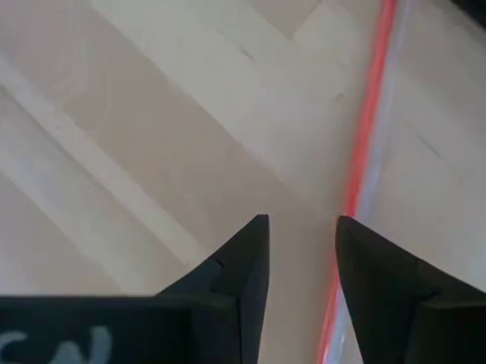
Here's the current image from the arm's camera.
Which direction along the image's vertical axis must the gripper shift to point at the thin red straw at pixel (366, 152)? up
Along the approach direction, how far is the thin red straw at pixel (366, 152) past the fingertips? 28 mm
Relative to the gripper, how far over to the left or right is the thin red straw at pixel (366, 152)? 26 mm to the right
